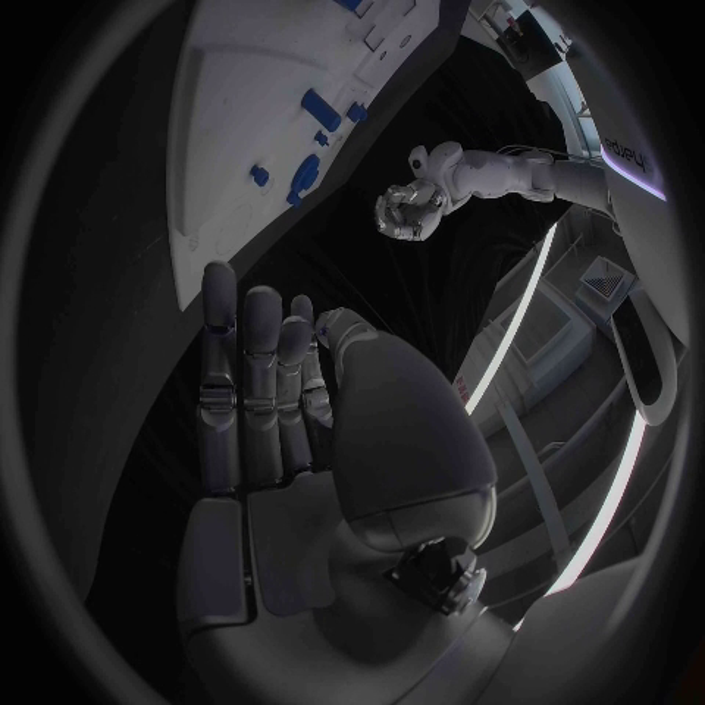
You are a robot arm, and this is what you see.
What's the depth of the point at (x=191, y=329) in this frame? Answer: around 247mm
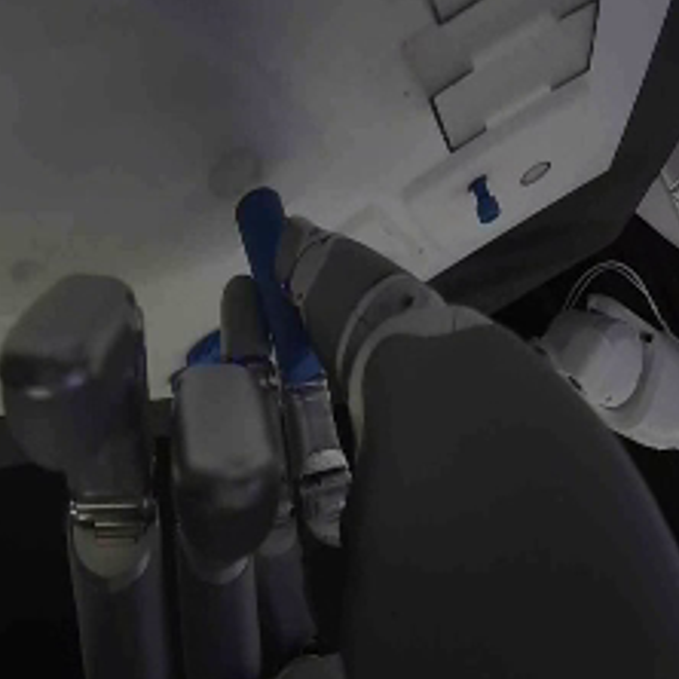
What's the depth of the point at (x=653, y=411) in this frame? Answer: around 368mm
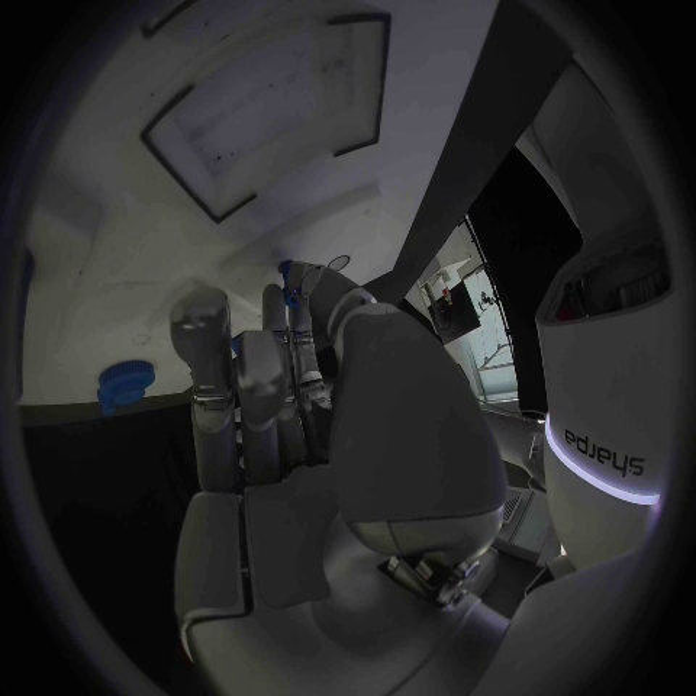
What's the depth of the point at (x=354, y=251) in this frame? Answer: around 159mm
